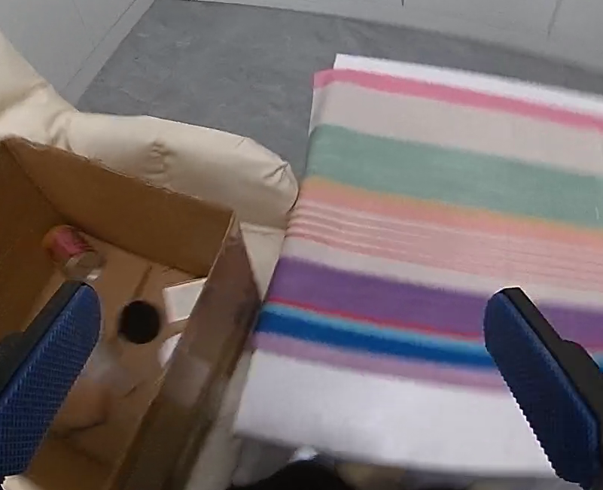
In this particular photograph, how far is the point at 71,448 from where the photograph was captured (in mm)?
466

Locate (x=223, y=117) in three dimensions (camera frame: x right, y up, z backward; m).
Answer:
(-0.213, 0.342, -1.213)

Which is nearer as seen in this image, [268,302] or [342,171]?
[268,302]

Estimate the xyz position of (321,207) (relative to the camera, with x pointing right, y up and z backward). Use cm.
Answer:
(2.4, 4.5, -55.8)

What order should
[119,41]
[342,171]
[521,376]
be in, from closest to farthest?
[521,376]
[342,171]
[119,41]

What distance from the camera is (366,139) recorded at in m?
0.595

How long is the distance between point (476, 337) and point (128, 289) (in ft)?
1.384

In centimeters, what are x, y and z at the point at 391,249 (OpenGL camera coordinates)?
(10.4, -0.7, -53.1)

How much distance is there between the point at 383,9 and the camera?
128.1 cm

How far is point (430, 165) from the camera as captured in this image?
0.573m

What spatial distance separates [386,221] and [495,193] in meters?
0.149

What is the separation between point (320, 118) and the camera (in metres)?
0.615

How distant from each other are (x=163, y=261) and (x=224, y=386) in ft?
0.576

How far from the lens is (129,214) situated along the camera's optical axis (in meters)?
0.468

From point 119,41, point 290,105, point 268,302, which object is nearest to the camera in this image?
point 268,302

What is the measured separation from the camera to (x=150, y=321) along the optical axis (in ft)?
1.779

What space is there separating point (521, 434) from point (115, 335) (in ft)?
1.583

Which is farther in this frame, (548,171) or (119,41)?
(119,41)

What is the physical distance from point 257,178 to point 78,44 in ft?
3.401

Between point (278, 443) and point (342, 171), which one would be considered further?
point (342, 171)

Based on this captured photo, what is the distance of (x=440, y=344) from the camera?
1.582 feet

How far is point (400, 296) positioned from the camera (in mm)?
508

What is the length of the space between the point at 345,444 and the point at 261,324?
0.522 feet
